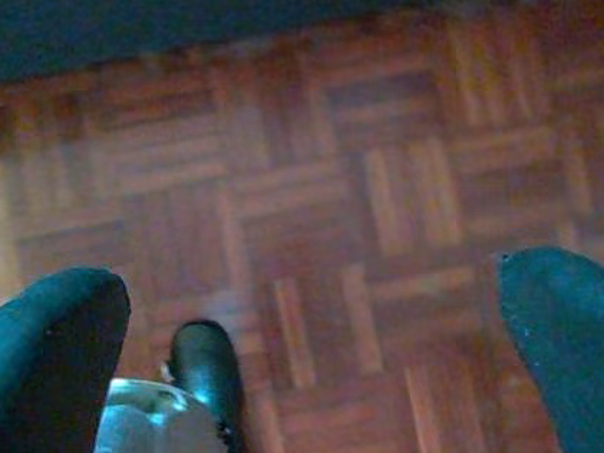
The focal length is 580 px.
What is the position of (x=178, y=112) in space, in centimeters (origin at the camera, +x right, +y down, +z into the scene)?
(-14.0, -12.9, 65.7)

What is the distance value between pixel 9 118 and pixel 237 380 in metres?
0.397

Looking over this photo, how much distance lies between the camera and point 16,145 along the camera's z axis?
0.666 m

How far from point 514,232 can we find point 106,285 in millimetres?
632

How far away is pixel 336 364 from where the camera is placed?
643 millimetres

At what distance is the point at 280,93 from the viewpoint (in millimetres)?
666

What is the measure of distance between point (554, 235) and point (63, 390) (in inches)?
26.31

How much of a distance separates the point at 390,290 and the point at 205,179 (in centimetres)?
24.6

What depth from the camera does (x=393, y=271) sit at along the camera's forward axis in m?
0.650

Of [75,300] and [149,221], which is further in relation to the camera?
[149,221]

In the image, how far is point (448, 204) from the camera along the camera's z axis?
65.6cm

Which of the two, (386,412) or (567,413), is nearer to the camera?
(567,413)

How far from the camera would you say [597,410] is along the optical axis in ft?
0.242

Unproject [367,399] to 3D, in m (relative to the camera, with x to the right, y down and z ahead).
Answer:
(0.074, 0.195, 0.637)

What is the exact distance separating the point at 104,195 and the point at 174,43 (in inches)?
7.58

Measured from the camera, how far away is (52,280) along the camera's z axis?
86 mm

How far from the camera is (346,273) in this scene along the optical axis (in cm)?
64.9

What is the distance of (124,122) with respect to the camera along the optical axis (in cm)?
65.3

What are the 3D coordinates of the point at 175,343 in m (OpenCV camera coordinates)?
(-0.142, 0.131, 0.643)

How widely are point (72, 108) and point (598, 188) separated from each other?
617 mm

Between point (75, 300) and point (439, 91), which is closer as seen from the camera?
point (75, 300)
